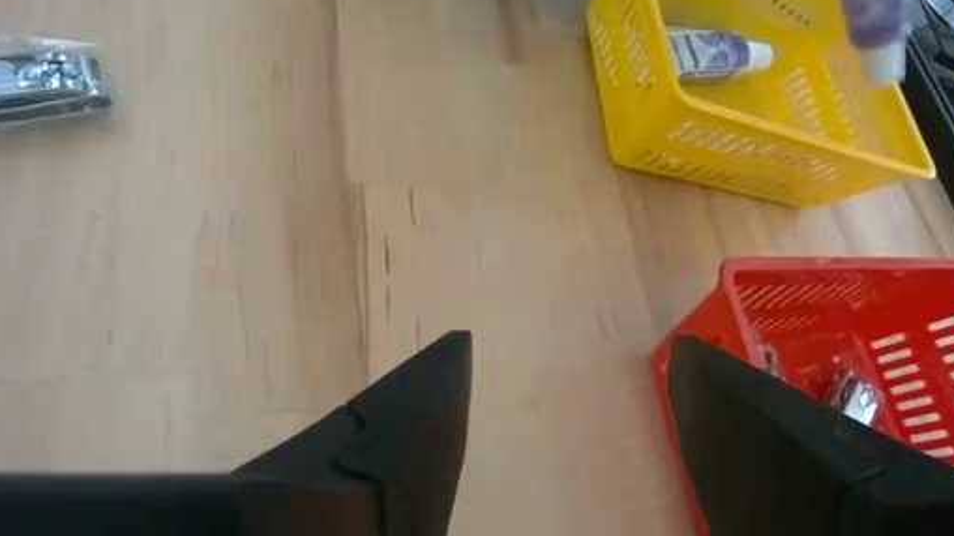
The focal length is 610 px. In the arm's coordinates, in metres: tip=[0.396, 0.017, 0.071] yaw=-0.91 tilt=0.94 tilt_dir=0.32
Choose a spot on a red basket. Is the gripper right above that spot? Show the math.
Red basket: pixel (902, 319)
Spot straight below the gripper: (437, 445)
Error right in the picture: about 0.200 m
Error up in the picture: about 0.069 m
Picture right, in the arm's axes = (cos(yaw), sin(yaw)) = (cos(-0.91), sin(-0.91)) = (0.614, -0.790)
Picture up, in the arm's axes = (-sin(yaw), cos(yaw)) = (0.790, 0.614)
Move = error right * picture right + error up * picture up = 0.200 * (0.614, -0.790) + 0.069 * (0.790, 0.614) = (0.177, -0.116) m
Goal = tip + move = (0.396, 0.017) + (0.177, -0.116) = (0.573, -0.099) m
Length of the move = sqrt(0.177^2 + (-0.116)^2) = 0.212 m
Lined up (within 0.02 m)? 0.212 >= 0.02, so no
